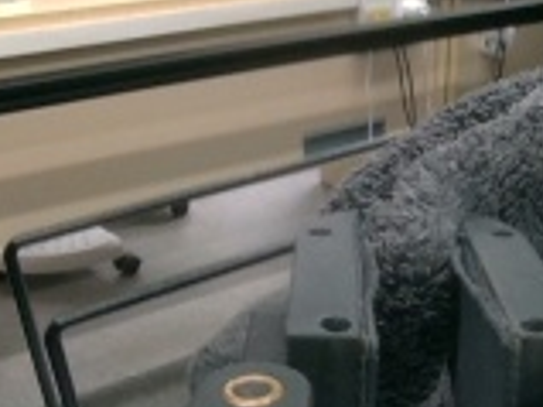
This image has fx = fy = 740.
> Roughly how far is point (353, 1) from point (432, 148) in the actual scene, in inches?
58.0 in.
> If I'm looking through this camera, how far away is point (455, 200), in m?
0.106 m.
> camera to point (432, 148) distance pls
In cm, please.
11.4 cm.
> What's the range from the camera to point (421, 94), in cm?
169.4 cm.
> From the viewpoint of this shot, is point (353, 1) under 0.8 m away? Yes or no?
No.
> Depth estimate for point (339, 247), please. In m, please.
0.094 m.
